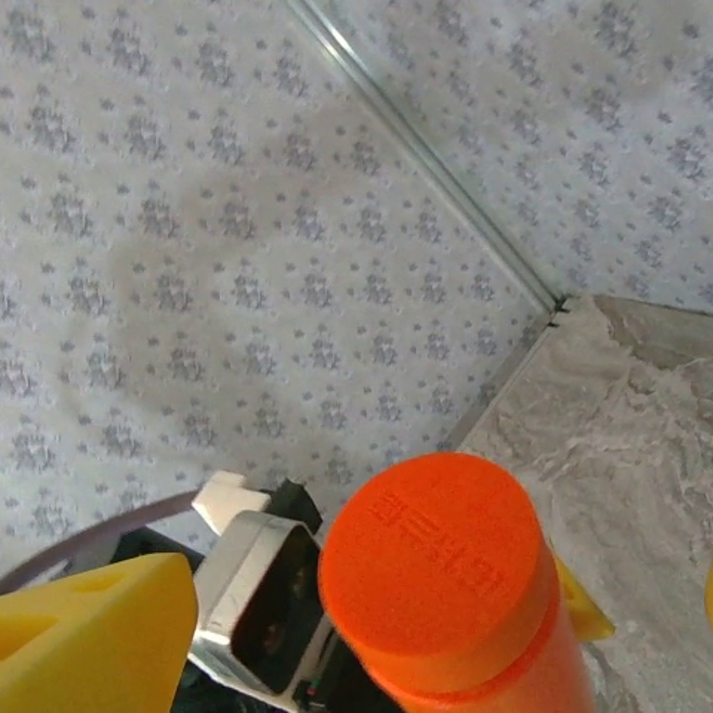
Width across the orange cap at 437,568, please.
4.7 centimeters
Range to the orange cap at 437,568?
I'd say 12.1 centimeters.
